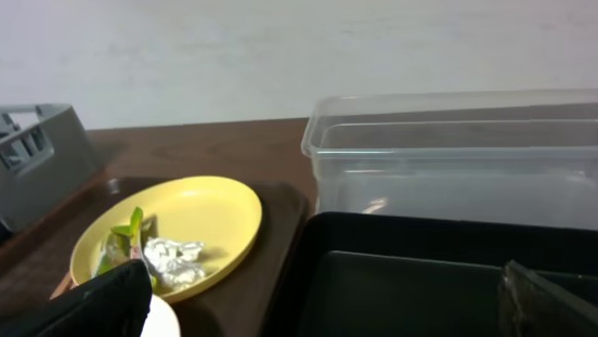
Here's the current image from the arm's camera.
Q1. On which side, left or right, of the fingers is the plate at <209, 215>? Tell me briefly.
A1. Left for the plate at <209, 215>.

Q2. Check the distance from my fingertips to the tub at <473, 156>. Tell me briefly.
A2. Roughly 0.240 metres.

Q3. How far does the TCP still need to travel forward to reach the level of the plate at <209, 215>? Tell me briefly.
A3. Approx. 0.262 metres.

